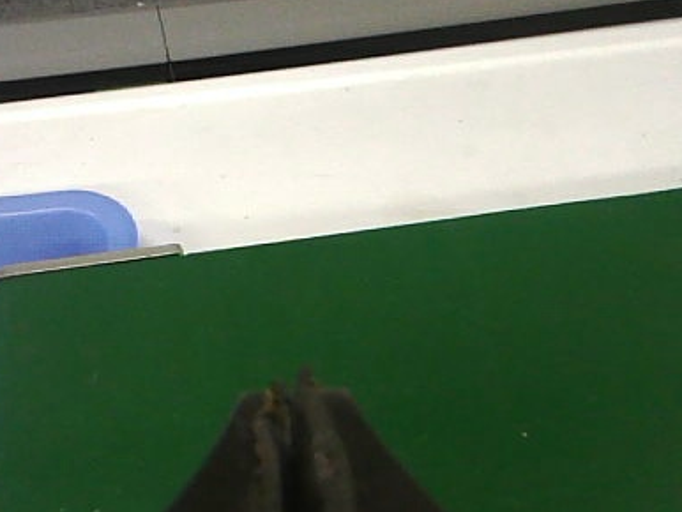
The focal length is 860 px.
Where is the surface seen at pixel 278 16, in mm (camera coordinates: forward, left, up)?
(488, 36, 135)

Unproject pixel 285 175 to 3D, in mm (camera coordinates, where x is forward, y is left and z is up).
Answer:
(458, 30, 43)

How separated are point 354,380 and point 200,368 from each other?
0.055 m

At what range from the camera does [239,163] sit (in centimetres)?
46.5

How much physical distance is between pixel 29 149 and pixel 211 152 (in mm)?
104

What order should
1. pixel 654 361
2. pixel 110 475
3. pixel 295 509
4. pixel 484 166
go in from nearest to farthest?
pixel 295 509
pixel 110 475
pixel 654 361
pixel 484 166

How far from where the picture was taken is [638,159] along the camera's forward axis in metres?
0.457

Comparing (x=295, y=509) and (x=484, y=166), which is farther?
(x=484, y=166)

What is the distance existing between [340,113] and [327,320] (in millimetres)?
197

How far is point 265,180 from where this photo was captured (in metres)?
0.456

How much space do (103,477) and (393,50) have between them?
13.05 inches

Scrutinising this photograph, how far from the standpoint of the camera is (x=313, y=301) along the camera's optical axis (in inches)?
12.84

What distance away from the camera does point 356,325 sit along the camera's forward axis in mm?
319

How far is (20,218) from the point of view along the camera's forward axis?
40.8 cm

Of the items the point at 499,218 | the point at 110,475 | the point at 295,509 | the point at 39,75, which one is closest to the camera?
the point at 295,509

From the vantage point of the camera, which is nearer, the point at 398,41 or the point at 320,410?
the point at 320,410

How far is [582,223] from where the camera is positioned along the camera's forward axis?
346 millimetres

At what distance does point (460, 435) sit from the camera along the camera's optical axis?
0.292m

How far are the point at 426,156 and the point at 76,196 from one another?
7.19 inches

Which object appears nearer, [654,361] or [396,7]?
[654,361]

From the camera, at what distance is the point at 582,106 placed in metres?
0.484

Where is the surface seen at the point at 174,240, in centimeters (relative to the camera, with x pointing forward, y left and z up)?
(43.0, 8.4, 0.8)

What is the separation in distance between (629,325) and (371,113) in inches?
8.52
